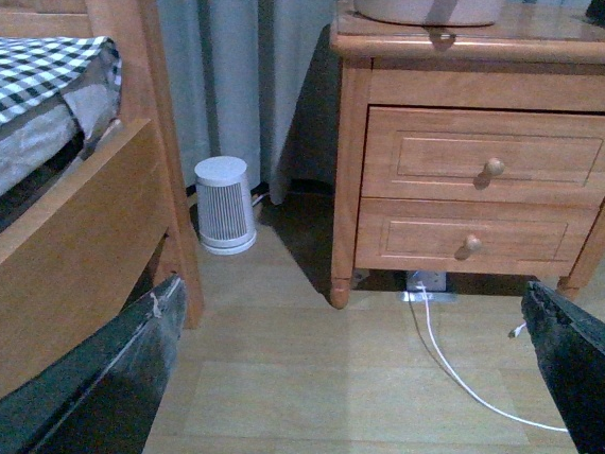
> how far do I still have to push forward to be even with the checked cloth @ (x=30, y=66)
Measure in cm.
Roughly 33.1 cm.
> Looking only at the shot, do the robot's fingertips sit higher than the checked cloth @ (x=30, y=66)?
No.
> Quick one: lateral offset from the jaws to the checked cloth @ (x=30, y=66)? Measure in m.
0.278 m to the left to line up with the checked cloth @ (x=30, y=66).
